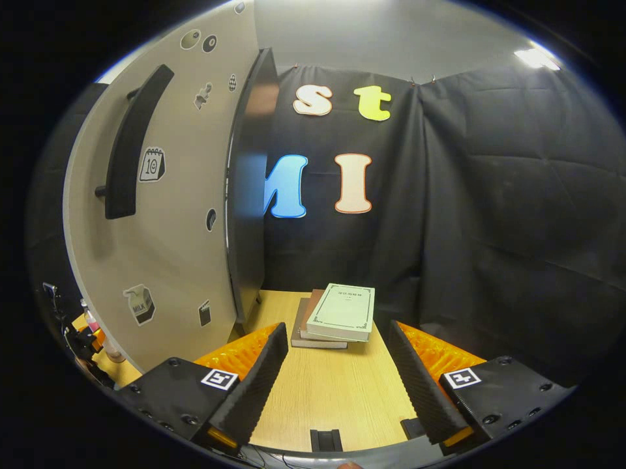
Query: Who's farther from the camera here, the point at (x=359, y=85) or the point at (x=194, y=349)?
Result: the point at (x=359, y=85)
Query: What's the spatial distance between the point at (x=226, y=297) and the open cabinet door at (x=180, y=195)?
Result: 27.4 centimeters
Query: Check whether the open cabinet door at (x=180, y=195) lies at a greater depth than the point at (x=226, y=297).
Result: no
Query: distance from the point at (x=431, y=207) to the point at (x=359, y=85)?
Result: 78.4 centimeters
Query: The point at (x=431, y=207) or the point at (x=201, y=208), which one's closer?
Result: the point at (x=201, y=208)
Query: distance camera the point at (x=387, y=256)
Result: 84.5 centimeters
